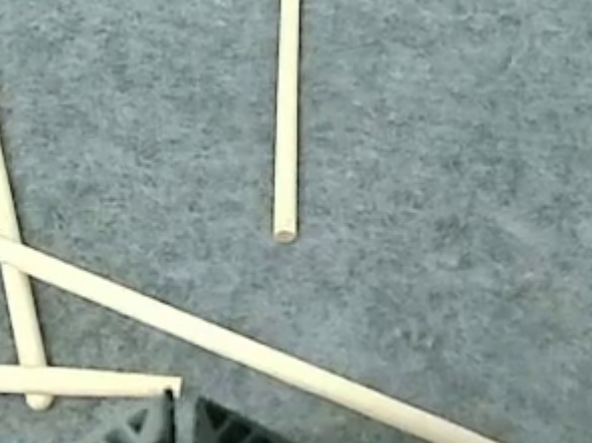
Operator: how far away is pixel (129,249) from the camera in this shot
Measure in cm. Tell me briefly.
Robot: Somewhere near 21.2 cm.
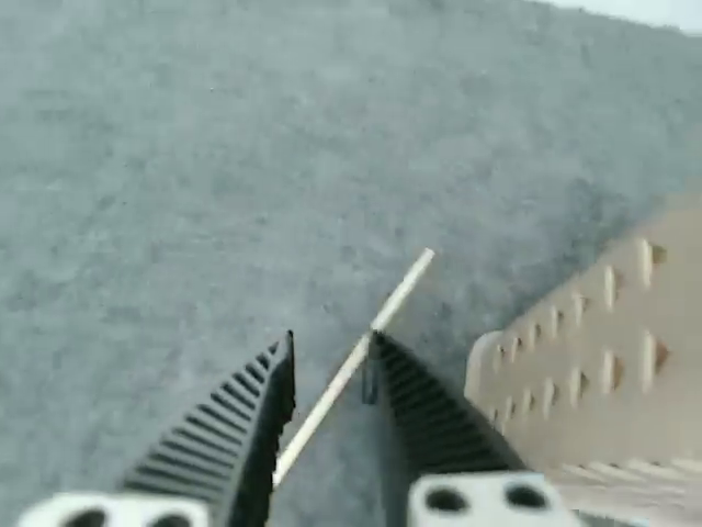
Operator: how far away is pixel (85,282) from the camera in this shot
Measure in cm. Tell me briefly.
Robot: Somewhere near 23.4 cm.
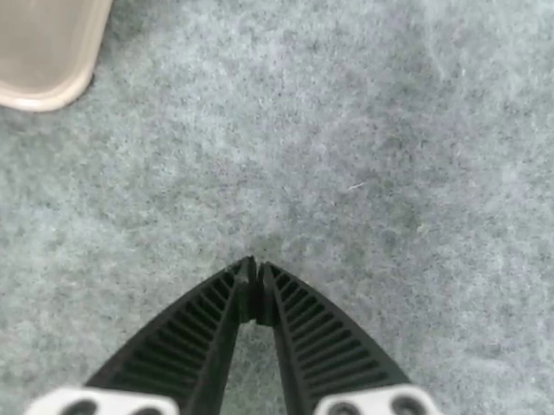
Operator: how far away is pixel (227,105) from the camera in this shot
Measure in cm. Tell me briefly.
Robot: Somewhere near 15.2 cm.
